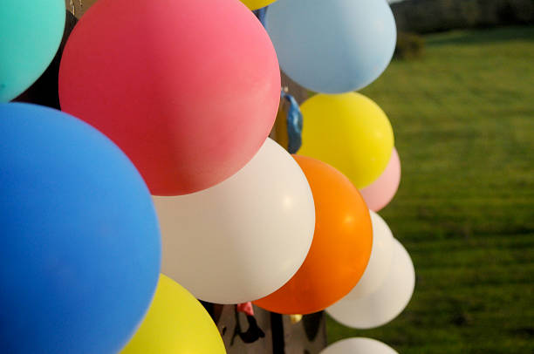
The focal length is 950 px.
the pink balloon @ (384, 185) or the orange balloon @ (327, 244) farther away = pink balloon
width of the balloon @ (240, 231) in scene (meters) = 0.244
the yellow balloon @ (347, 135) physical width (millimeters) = 211
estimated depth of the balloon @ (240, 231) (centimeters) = 139.2
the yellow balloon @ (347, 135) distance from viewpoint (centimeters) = 191.8
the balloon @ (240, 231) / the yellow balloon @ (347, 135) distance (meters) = 0.587
